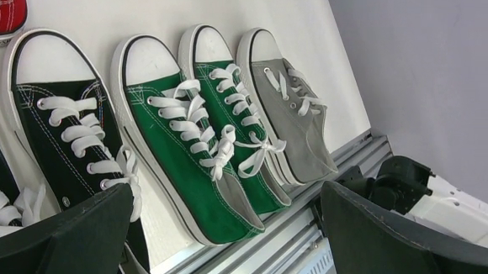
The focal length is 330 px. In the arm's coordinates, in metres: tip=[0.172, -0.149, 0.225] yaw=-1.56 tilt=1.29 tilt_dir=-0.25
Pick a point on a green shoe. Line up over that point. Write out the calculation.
Green shoe: at (161, 113)
Where the gripper would land: (75, 223)
Error right in the picture ~ 0.058 m
Error up in the picture ~ 0.112 m
Picture right, in the arm's axes = (cos(yaw), sin(yaw)) = (cos(-1.56), sin(-1.56)) = (0.011, -1.000)
Picture up, in the arm's axes = (-sin(yaw), cos(yaw)) = (1.000, 0.011)
Move = error right * picture right + error up * picture up = 0.058 * (0.011, -1.000) + 0.112 * (1.000, 0.011) = (0.113, -0.057) m
New position = tip + move = (0.172, -0.149) + (0.113, -0.057) = (0.285, -0.206) m
Distance to move = sqrt(0.113**2 + (-0.057)**2) = 0.127 m
Lined up before moving (within 0.02 m)? 0.127 >= 0.02, so no
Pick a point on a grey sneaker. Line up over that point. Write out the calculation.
Grey sneaker: at (292, 112)
Where the gripper would land: (75, 223)
Error right in the picture ~ 0.268 m
Error up in the picture ~ 0.173 m
Picture right, in the arm's axes = (cos(yaw), sin(yaw)) = (cos(-1.56), sin(-1.56)) = (0.011, -1.000)
Picture up, in the arm's axes = (-sin(yaw), cos(yaw)) = (1.000, 0.011)
Move = error right * picture right + error up * picture up = 0.268 * (0.011, -1.000) + 0.173 * (1.000, 0.011) = (0.176, -0.266) m
New position = tip + move = (0.172, -0.149) + (0.176, -0.266) = (0.348, -0.415) m
Distance to move = sqrt(0.176**2 + (-0.266)**2) = 0.319 m
Lined up before moving (within 0.02 m)? 0.319 >= 0.02, so no
